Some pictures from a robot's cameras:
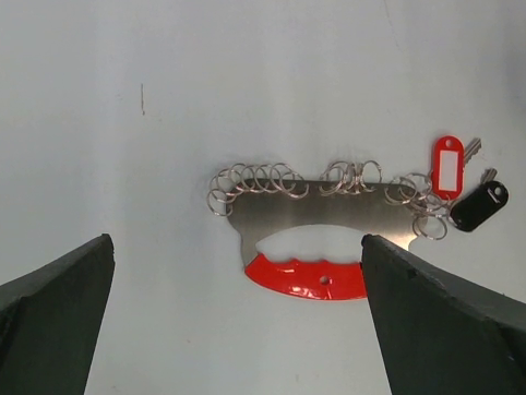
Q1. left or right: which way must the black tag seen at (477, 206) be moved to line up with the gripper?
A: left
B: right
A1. A: left

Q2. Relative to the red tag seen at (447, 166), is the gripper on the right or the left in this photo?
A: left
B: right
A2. A: left

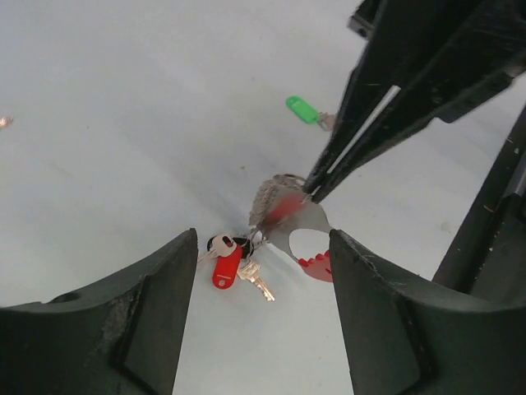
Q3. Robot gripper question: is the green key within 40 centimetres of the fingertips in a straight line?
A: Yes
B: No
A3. A: Yes

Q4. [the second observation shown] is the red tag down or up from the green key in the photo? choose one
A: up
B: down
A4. B: down

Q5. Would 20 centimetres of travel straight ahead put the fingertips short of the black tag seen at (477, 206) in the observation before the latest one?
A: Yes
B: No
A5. B: No

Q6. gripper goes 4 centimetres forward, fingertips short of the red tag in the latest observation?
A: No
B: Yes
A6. B: Yes

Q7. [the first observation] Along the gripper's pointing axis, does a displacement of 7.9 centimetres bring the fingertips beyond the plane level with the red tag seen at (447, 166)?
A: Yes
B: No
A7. B: No

